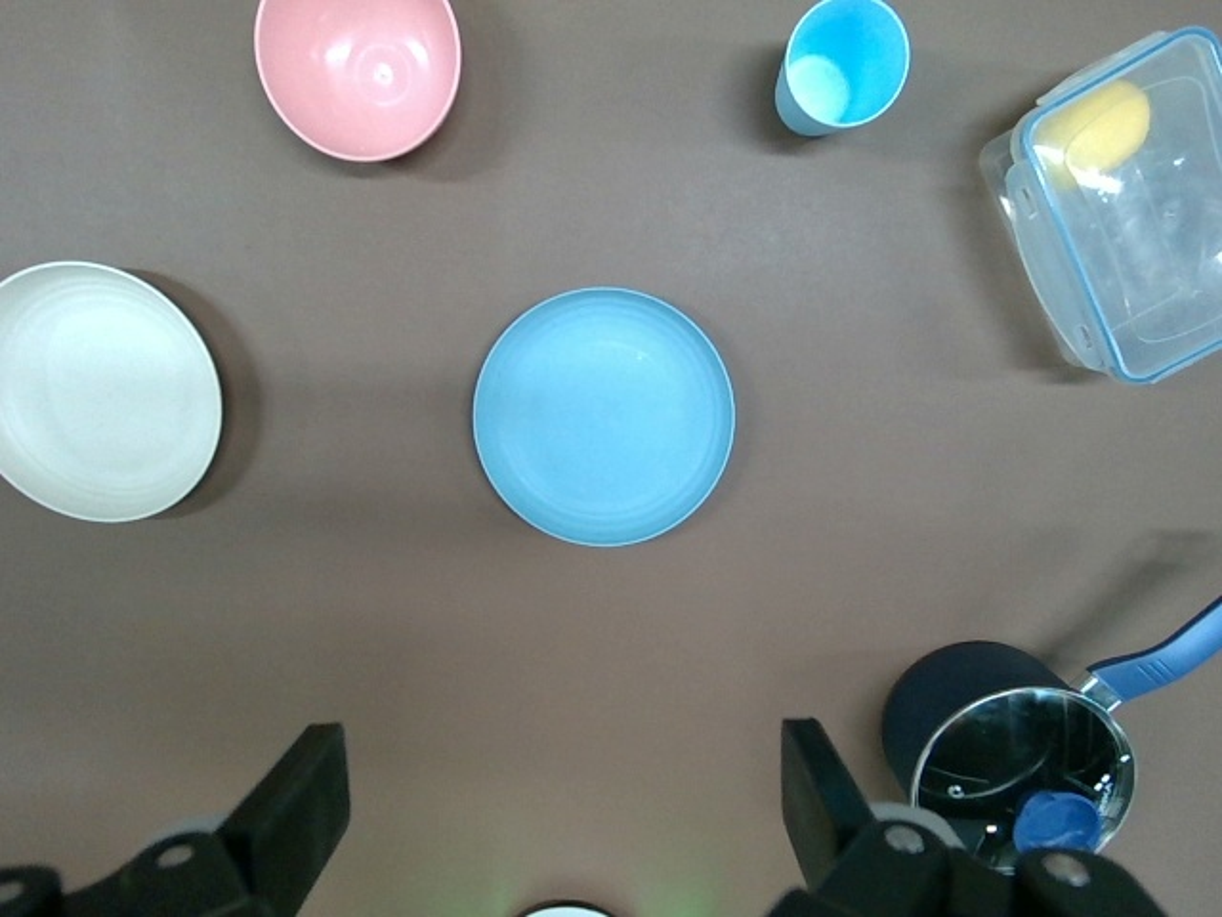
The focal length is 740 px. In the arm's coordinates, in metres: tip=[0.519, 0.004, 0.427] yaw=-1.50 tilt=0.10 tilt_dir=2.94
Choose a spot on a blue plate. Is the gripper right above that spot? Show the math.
Blue plate: at (604, 396)
Spot straight below the gripper: (611, 424)
Gap right in the picture ≈ -0.005 m
Gap up in the picture ≈ 0.022 m
Picture right, in the arm's axes = (cos(yaw), sin(yaw)) = (cos(-1.50), sin(-1.50)) = (0.071, -0.997)
Picture up, in the arm's axes = (-sin(yaw), cos(yaw)) = (0.997, 0.071)
Move = gap right * picture right + gap up * picture up = -0.005 * (0.071, -0.997) + 0.022 * (0.997, 0.071) = (0.022, 0.007) m
New position = tip + move = (0.519, 0.004) + (0.022, 0.007) = (0.541, 0.011) m
Distance to move = sqrt(0.022^2 + 0.007^2) = 0.023 m
Lined up (within 0.02 m)? 0.023 >= 0.02, so no
